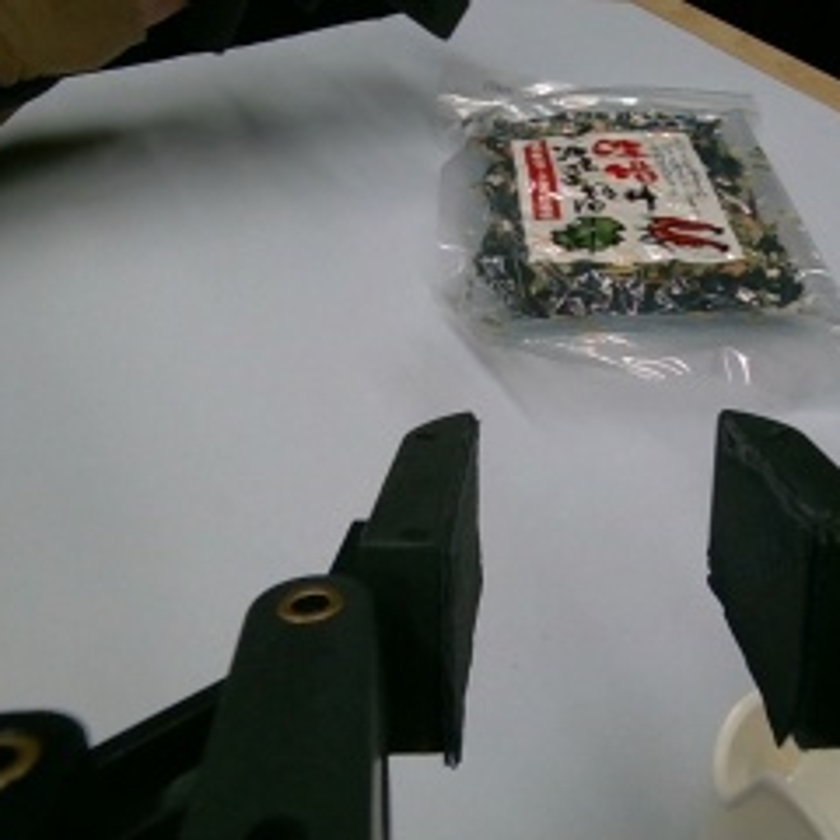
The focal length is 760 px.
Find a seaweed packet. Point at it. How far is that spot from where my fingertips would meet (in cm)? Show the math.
Where the fingertips would meet: at (591, 464), depth: about 11.2 cm
Seaweed packet: at (638, 267), depth: about 33.9 cm
Forward = object depth - fingertip depth = 33.9 - 11.2 = 22.7 cm
Right of the fingertips: about 3.9 cm
Down from the fingertips: about -7.4 cm
Straight-line distance = sqrt(forward^2 + right^2 + down^2) = sqrt(22.7^2 + 3.9^2 + (-7.4)^2) = 24.2 cm
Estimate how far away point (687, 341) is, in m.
0.31
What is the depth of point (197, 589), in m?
0.25
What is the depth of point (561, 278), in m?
0.33
